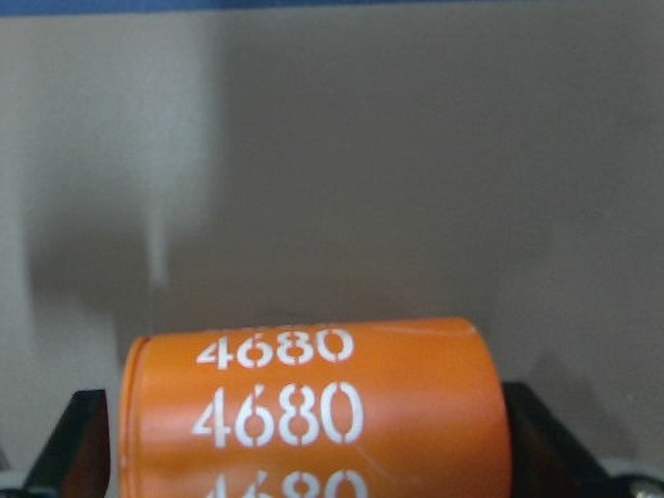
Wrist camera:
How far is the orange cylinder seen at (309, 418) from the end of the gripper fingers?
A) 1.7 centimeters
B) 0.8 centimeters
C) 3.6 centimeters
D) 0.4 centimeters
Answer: C)
